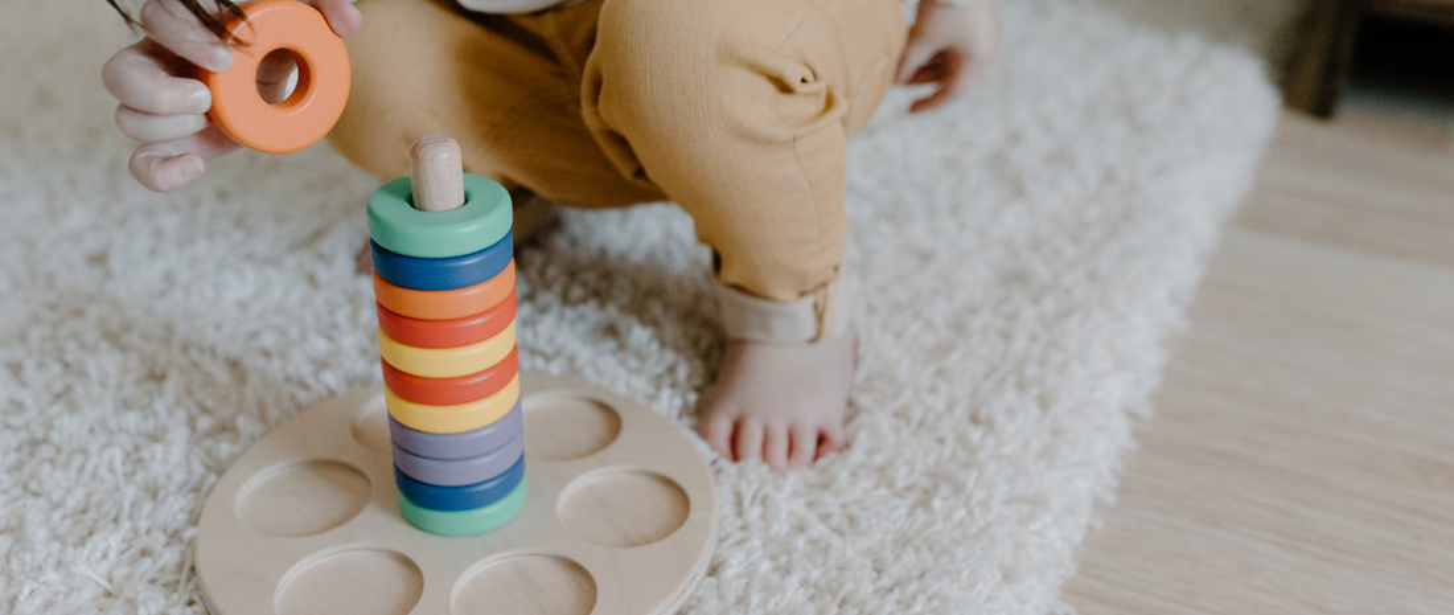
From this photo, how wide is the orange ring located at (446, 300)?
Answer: Around 4.8cm
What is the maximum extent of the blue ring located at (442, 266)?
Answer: Around 4.9cm
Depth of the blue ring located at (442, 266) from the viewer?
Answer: Around 51.1cm
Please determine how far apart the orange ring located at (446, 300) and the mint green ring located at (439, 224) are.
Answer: Around 3.0cm
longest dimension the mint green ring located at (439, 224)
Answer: Around 5.1cm
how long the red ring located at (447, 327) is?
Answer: Around 4.9cm
